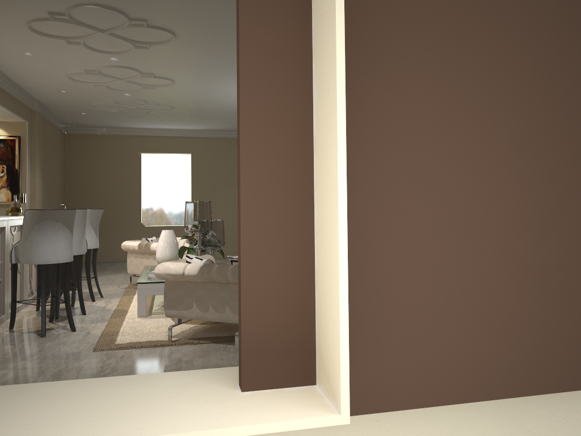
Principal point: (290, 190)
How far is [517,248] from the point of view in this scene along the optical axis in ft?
3.37

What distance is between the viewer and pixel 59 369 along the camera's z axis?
293cm

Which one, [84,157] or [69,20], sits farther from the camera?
[84,157]

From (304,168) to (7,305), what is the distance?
4253 millimetres

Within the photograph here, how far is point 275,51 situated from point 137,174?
28.3 feet

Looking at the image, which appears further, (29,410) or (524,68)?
(524,68)

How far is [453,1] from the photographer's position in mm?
1013

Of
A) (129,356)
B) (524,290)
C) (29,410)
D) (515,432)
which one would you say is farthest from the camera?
(129,356)

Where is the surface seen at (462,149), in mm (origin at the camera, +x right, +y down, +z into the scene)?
(344, -84, 1006)

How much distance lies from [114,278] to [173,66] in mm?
3149

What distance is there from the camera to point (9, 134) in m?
6.44

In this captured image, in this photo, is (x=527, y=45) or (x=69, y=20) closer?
(x=527, y=45)

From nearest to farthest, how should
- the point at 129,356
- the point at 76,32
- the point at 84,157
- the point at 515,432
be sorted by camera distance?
1. the point at 515,432
2. the point at 129,356
3. the point at 76,32
4. the point at 84,157

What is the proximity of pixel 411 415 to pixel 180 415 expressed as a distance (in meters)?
0.55

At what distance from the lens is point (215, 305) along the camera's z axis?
3.42 metres

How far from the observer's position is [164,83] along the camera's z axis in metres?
5.79

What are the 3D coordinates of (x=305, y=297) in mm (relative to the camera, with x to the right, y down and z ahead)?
(28, 195, 921)

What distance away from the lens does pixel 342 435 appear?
1.06m

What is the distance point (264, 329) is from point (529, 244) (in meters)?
0.57

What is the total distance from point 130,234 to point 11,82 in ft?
12.9

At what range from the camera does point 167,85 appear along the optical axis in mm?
5855

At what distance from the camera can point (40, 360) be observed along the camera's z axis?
312 centimetres

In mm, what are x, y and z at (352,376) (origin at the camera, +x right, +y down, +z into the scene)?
(116, 346, 937)
